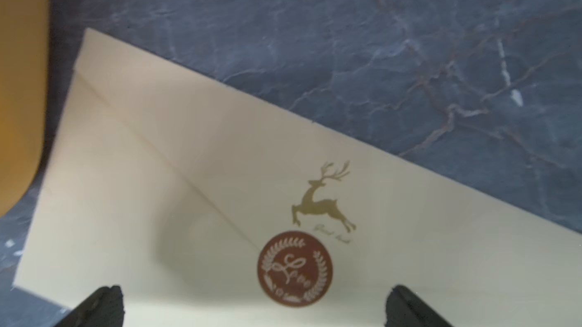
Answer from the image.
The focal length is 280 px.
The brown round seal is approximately 3 centimeters in width.
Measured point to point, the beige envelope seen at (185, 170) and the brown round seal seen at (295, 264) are 6 centimeters apart.
